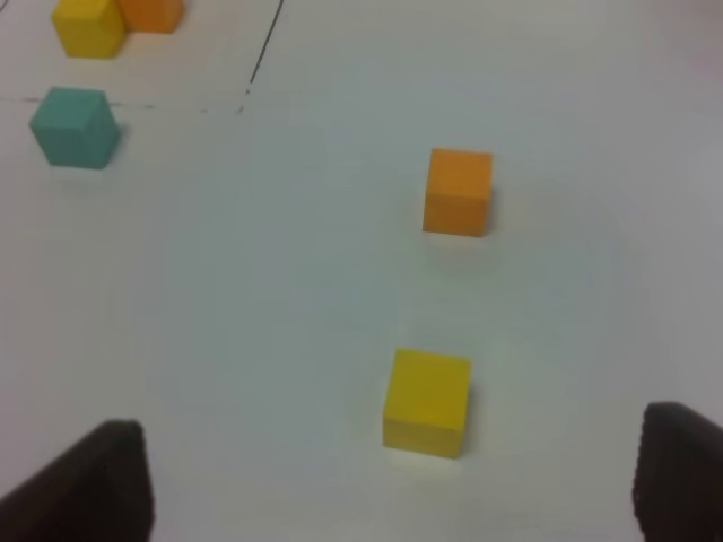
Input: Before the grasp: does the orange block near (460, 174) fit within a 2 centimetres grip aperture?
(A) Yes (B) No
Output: (B) No
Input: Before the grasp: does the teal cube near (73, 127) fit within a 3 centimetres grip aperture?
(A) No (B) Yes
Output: (A) No
